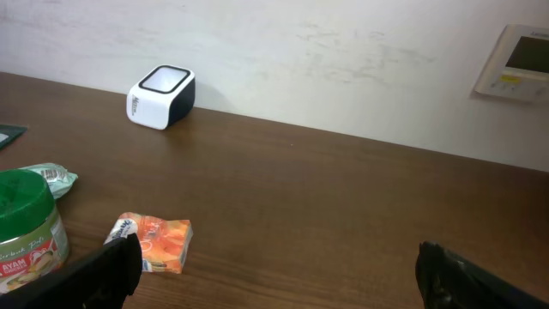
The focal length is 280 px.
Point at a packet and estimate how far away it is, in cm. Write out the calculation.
Pixel: (165, 235)
Endpoints: (144, 270), (151, 217)
Span in pixels = sqrt((151 - 144)^2 + (270 - 217)^2) = 53 px
Actual span ≈ 5.3 cm
Depth = focal length * actual span / span in pixels = 280 * 5.3 / 53 = 28.0 cm
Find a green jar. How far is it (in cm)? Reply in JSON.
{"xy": [33, 235], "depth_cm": 21.5}
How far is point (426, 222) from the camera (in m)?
0.392
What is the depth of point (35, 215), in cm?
21.6
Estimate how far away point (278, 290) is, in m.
0.270
